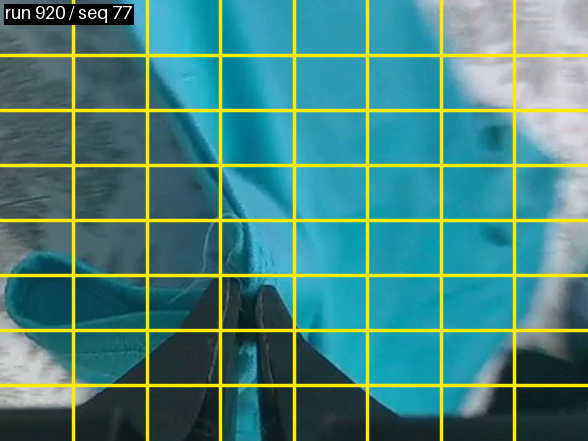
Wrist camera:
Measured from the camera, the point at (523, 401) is 631 mm away.
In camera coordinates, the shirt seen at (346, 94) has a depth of 400 mm.
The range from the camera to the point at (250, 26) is 336 mm.
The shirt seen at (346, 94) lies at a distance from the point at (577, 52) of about 350 mm.
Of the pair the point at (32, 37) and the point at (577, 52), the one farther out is the point at (577, 52).
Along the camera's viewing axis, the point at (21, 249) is 311 mm out.
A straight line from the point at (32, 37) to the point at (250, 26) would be 107 mm long.
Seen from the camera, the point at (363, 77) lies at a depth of 408 mm.
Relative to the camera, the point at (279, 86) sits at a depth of 357 mm.
